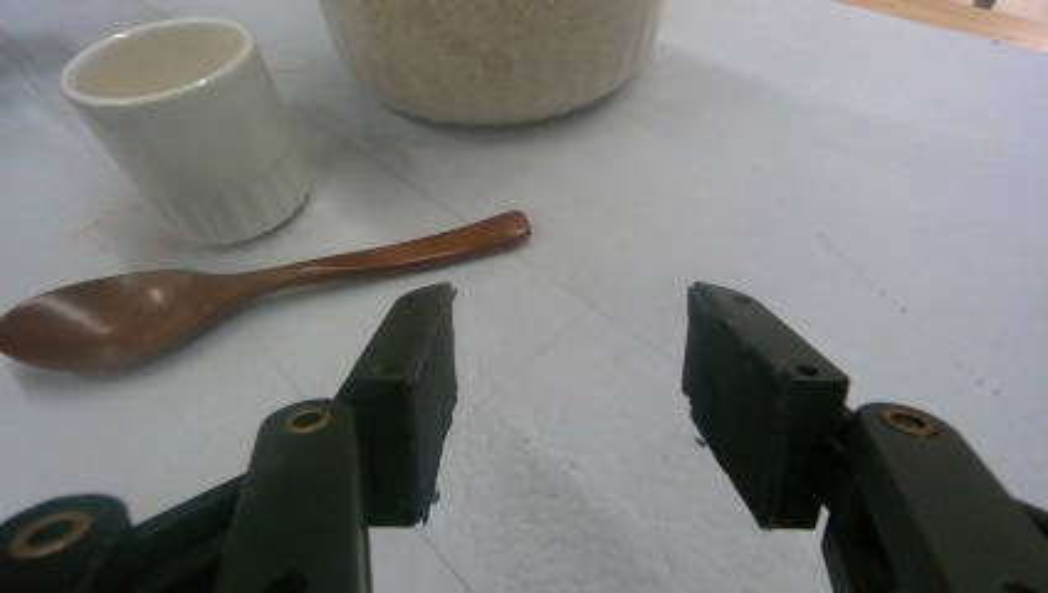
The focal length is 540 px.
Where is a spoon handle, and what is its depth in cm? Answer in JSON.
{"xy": [500, 231], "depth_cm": 21.1}
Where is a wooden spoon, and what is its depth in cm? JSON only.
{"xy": [102, 322], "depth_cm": 18.3}
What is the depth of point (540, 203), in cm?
23.0
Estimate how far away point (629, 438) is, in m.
0.160
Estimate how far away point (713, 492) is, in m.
0.149
